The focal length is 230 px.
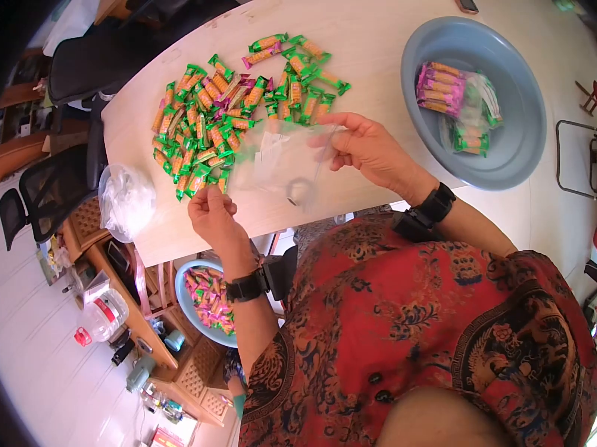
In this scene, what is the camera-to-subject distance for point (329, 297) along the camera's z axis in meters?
0.239

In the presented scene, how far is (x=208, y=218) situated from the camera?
320 mm

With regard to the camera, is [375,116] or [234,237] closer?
[234,237]

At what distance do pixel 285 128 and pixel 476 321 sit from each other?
32.7cm

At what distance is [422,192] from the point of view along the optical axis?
25.5 cm

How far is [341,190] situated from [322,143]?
0.221 m

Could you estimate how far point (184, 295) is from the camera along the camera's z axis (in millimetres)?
916

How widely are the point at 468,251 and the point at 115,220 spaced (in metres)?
0.803

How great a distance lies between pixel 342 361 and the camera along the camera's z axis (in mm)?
162

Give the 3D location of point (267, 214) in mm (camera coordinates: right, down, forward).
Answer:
(-69, -21, 513)

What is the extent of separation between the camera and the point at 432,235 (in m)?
0.286

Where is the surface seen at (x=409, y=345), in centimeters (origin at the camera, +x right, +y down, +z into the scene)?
(9.5, 10.6, 16.2)

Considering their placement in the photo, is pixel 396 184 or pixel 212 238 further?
pixel 212 238

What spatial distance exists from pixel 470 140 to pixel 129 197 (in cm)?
81.2

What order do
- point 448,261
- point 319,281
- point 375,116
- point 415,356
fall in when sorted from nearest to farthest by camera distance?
point 415,356 < point 448,261 < point 319,281 < point 375,116

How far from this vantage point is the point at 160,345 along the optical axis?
1095mm

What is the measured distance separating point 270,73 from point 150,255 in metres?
0.611

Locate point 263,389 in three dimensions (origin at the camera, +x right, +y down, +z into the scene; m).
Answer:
(-0.040, 0.167, 0.186)

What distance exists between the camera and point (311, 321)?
0.757ft

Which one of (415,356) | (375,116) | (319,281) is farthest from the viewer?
(375,116)

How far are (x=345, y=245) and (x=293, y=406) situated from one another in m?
0.220

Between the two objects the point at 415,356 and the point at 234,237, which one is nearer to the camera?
the point at 415,356

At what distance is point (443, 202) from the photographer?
248 mm
